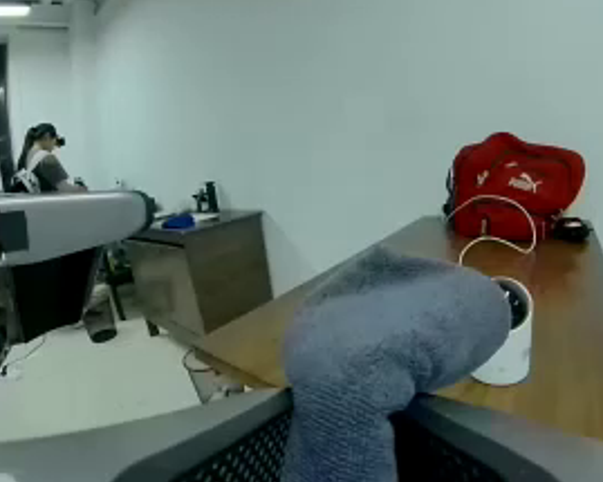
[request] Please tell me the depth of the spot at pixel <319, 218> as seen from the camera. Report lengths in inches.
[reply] roughly 63.1 inches
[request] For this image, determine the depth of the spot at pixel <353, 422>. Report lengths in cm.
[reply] roughly 8.4 centimetres
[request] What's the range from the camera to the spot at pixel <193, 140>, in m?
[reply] roughly 2.108 metres
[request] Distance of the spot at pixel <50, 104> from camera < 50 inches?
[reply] no
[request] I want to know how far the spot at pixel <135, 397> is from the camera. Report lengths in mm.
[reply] roughly 1638 millimetres
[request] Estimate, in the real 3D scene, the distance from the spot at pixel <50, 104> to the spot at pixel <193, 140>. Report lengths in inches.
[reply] roughly 86.0 inches
